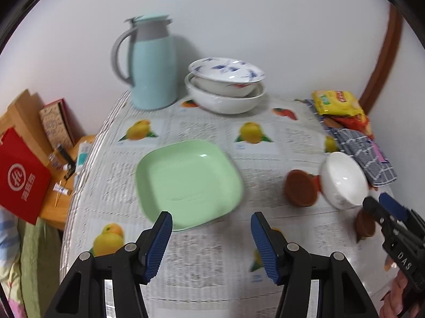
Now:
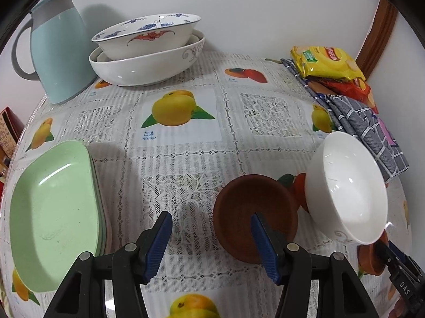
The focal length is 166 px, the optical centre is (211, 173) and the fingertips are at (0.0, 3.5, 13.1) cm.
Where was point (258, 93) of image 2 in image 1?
[294, 128]
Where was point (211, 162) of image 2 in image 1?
[275, 164]
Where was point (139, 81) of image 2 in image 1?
[228, 112]
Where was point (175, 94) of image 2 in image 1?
[250, 124]
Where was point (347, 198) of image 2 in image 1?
[345, 188]
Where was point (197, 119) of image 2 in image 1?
[264, 141]
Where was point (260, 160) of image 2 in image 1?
[298, 166]
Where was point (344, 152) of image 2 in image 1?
[341, 164]
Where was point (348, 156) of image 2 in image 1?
[343, 165]
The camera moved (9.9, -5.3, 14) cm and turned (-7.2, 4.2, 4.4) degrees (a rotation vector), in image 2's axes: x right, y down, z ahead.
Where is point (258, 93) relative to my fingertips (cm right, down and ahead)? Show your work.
Match in image 1: (294, 128)
Lens distortion: too large to triangulate
Depth: about 23.1 cm
Right of the camera: about 7.4 cm
Down from the camera: about -12.5 cm
Offset = (right, down, depth) - fingertips = (7.4, -12.5, 23.1) - (0.0, 3.5, 13.1) = (7.4, -16.0, 10.0) cm
Between the fingers? no
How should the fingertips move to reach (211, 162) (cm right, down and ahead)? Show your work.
Match in image 1: (275, 164)
Lens distortion: too large to triangulate
Depth: about 16.8 cm
Right of the camera = (x - centre x) * depth / focal length = (211 - 211) * 16.8 / 166 = 0.0 cm
Down from the camera = (y - centre y) * depth / focal length = (162 - 173) * 16.8 / 166 = -1.1 cm
Offset = (right, down, depth) - fingertips = (0.0, -1.1, 16.8) - (0.0, 3.5, 13.1) = (0.0, -4.6, 3.7) cm
Between the fingers? no
